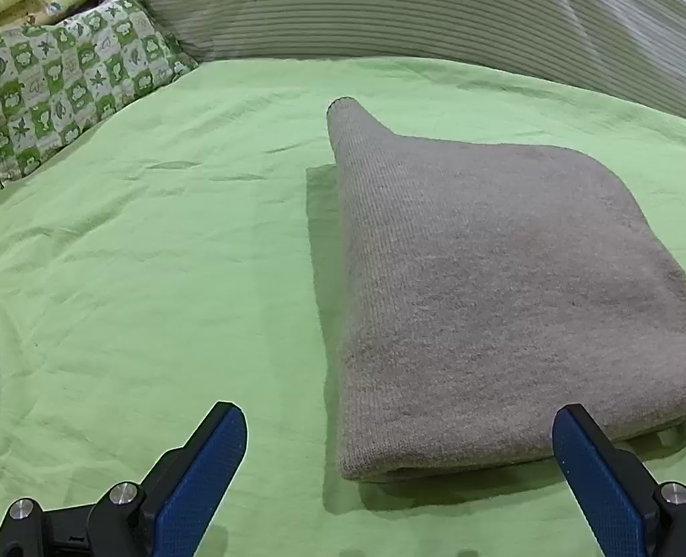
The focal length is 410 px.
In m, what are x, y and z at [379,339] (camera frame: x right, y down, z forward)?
(0.015, 0.026, 0.176)

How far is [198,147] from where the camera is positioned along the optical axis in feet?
1.36

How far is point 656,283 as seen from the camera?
7.13 inches

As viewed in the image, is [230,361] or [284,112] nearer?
[230,361]

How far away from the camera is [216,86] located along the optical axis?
545mm

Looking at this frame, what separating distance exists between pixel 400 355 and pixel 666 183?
1.230 ft

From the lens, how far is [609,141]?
40.2cm

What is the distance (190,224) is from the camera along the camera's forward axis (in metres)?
0.31

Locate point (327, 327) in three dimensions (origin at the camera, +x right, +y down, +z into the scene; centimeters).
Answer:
(-0.9, 2.7, 22.9)

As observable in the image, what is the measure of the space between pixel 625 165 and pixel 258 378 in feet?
1.35

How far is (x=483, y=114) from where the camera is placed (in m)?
0.45

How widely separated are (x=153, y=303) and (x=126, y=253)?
6.9 cm

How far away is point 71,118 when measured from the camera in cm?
46.4

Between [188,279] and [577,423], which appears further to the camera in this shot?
[188,279]

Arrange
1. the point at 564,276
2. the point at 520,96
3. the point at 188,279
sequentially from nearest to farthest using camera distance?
the point at 564,276, the point at 188,279, the point at 520,96

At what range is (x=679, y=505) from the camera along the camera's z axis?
0.06m

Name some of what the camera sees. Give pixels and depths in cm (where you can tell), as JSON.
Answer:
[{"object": "grey knit garment", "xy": [493, 283], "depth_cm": 18.8}, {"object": "green checked pillow", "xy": [66, 76]}, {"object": "green bed sheet", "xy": [105, 278], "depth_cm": 26.3}]

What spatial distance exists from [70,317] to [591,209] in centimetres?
34.5
